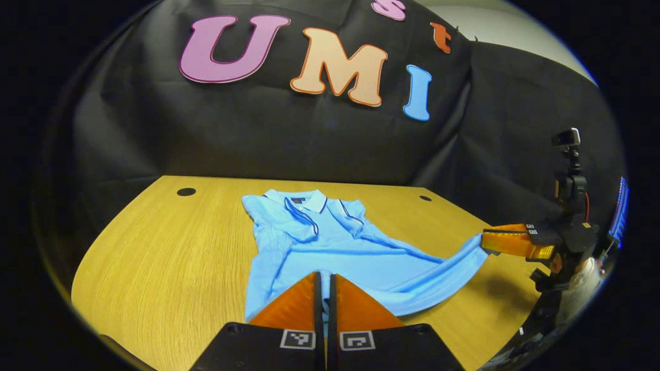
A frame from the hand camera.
depth separation the shirt at (329, 241) to the spot at (478, 117)	37.7cm
distance camera to the yellow-brown wood-grain table at (166, 267)	18.5cm
the spot at (340, 74) distance from lens	55.9cm
viewer distance to the spot at (266, 112)	54.9cm
the spot at (274, 140) distance from lens	59.5cm
the spot at (424, 108) range from camera	69.0cm
depth of the spot at (480, 178)	72.2cm
Distance (the shirt at (329, 241), the spot at (480, 178))	80.1cm
